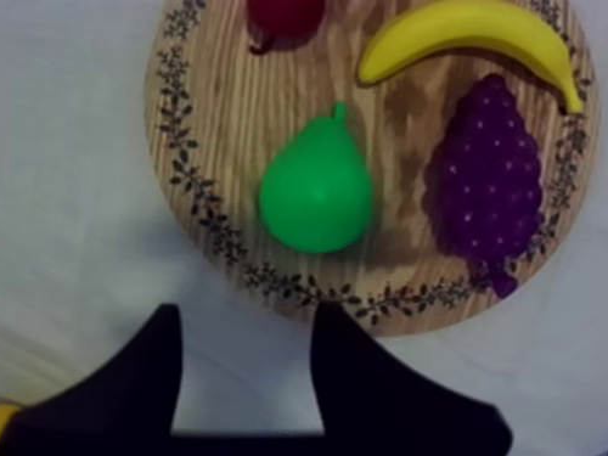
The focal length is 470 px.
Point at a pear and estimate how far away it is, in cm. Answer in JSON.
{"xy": [316, 195], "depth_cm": 26.1}
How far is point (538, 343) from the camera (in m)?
0.305
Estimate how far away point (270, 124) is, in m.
0.314
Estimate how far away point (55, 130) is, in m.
0.348
